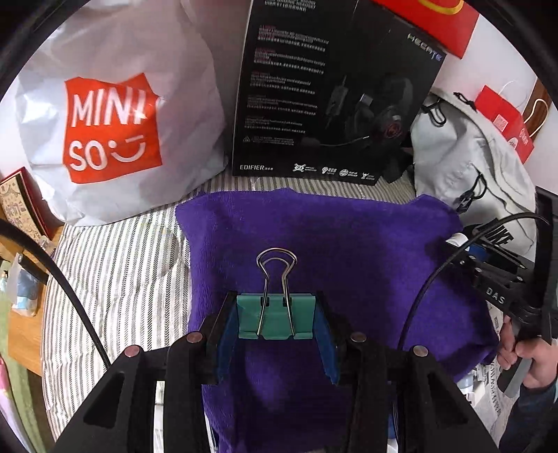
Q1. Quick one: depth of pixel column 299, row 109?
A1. 0.182 meters from the camera.

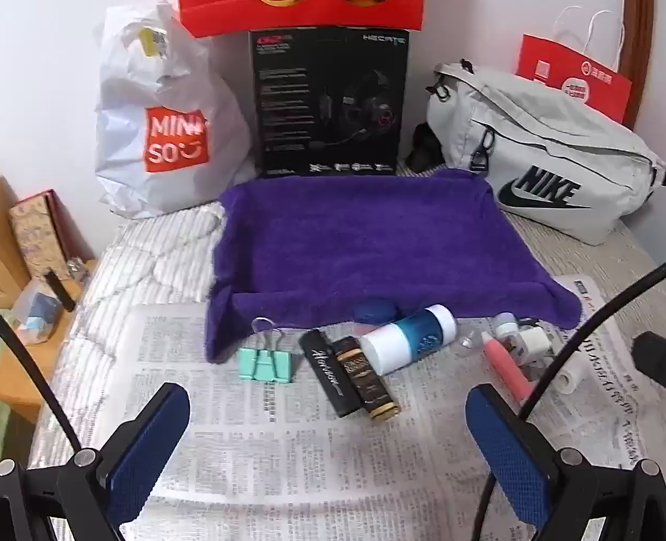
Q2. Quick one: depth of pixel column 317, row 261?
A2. 0.353 meters from the camera.

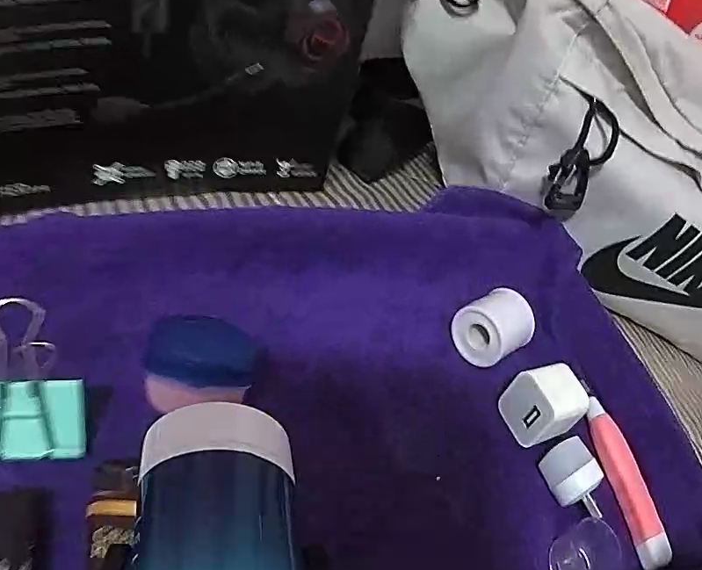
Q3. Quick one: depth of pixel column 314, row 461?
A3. 0.183 meters from the camera.

